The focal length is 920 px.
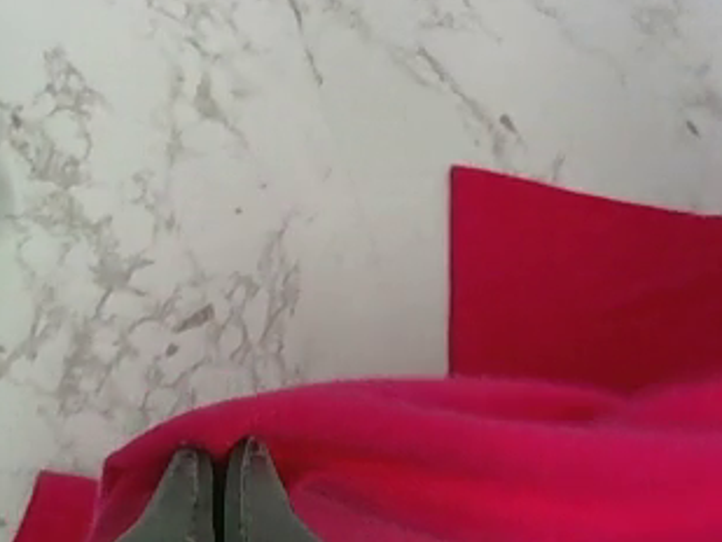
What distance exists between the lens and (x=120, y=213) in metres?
0.504

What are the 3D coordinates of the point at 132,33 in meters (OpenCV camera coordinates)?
(-0.138, -0.143, 0.551)

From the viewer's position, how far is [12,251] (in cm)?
47.8

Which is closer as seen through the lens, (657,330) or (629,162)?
(657,330)

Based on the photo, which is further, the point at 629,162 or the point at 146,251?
the point at 629,162

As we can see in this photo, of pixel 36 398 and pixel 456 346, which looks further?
pixel 456 346

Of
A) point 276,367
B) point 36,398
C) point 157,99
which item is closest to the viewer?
point 36,398

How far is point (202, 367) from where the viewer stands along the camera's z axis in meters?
0.482

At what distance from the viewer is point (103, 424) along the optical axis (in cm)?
45.6

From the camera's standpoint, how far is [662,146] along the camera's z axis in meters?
0.624

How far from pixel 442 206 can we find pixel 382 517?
1.361 ft

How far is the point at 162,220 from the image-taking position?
50.9 cm

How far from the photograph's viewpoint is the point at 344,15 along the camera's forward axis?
598mm

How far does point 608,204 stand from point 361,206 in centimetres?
15.1

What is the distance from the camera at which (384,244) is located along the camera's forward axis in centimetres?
54.1

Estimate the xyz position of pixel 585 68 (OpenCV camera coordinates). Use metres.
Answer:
(0.143, -0.130, 0.632)

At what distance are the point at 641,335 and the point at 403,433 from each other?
0.416 metres

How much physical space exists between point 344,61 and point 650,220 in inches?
8.18

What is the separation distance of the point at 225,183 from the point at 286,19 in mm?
123

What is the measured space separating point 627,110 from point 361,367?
0.259m

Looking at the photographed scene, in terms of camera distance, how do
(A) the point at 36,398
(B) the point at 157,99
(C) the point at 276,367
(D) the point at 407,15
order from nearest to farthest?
(A) the point at 36,398 < (C) the point at 276,367 < (B) the point at 157,99 < (D) the point at 407,15

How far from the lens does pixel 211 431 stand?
14.6cm

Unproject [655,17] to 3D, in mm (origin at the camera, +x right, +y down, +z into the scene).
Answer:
(196, -170, 666)
